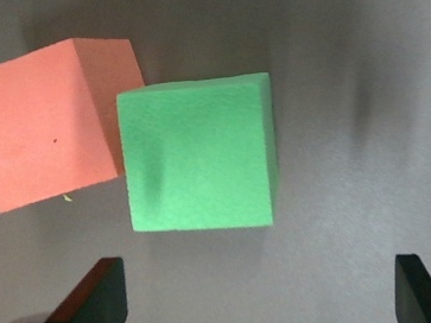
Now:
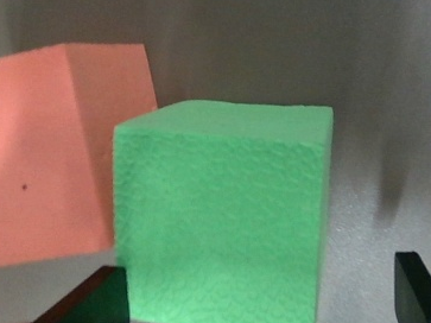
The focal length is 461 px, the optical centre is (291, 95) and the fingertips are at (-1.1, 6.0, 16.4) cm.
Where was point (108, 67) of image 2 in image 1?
[104, 54]
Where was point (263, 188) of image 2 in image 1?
[223, 119]
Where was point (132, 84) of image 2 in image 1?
[123, 67]
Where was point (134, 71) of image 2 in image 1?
[124, 58]
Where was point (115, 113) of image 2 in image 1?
[113, 86]
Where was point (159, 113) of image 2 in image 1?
[146, 87]
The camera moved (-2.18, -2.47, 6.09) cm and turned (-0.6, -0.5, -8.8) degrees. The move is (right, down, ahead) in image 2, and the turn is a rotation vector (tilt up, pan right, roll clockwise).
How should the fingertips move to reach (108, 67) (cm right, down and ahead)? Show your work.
Match in image 1: (104, 54)
Lens distortion: small
With the camera's turn undone = (104, 54) rotated by (0.6, 0.5, 8.8) degrees = (117, 22)
Parallax in y = 22 - 67 = -45 px
Pixels from centre = 22 - 95 = -73 px
Depth = (focal length * move down - pixels from centre * move ahead) / parallax = (461 * (-2.47) - (-73) * 6.09) / (-45) = (-1138.67 - (-444.57)) / (-45) = -694.1 / (-45) = 15.4 cm
Right of the camera = (x - centre x) * depth / focal length = (108 - 291) * 15.4 / 461 = -6.1 cm
Down from the camera = (y - centre y) * depth / focal length = (67 - 95) * 15.4 / 461 = -0.9 cm
Offset = (right, down, depth) - fingertips = (-6.1, -0.9, 15.4) - (-1.1, 6.0, 16.4) = (-5.0, -6.9, -1.0) cm
Is that point where the fingertips would close? no
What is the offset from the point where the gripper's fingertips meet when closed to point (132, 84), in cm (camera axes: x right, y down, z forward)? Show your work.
Match in image 1: (123, 67)
Lens distortion: small
With the camera's turn undone = (123, 67) rotated by (0.6, 0.5, 8.8) degrees = (134, 37)
Parallax in y = 37 - 84 = -47 px
Pixels from centre = 37 - 95 = -58 px
Depth = (focal length * move down - pixels from centre * move ahead) / parallax = (461 * (-2.47) - (-58) * 6.09) / (-47) = (-1138.67 - (-353.22)) / (-47) = -785.45 / (-47) = 16.7 cm
Right of the camera = (x - centre x) * depth / focal length = (132 - 291) * 16.7 / 461 = -5.8 cm
Down from the camera = (y - centre y) * depth / focal length = (84 - 95) * 16.7 / 461 = -0.4 cm
Offset = (right, down, depth) - fingertips = (-5.8, -0.4, 16.7) - (-1.1, 6.0, 16.4) = (-4.7, -6.4, 0.3) cm
Is that point where the fingertips would close? no
